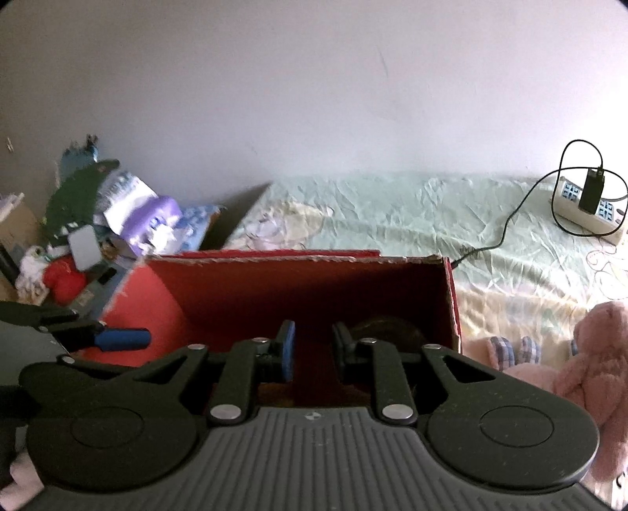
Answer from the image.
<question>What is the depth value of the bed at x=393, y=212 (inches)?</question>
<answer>19.1</answer>
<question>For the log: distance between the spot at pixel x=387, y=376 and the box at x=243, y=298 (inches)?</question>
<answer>9.3</answer>
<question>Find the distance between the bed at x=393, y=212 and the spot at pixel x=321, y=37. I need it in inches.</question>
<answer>13.6</answer>
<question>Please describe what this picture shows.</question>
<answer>Behind the black and grey jaws of a gripper, a red cardboard box stands before a pale patterned sheet holding a pink plush toy and a white power strip, with assorted clutter to the left and a plain wall behind.</answer>
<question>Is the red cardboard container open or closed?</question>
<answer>The red cardboard container is open at the top.</answer>
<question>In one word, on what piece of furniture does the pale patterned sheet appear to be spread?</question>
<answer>Bed</answer>
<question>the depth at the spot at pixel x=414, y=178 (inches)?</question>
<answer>21.9</answer>
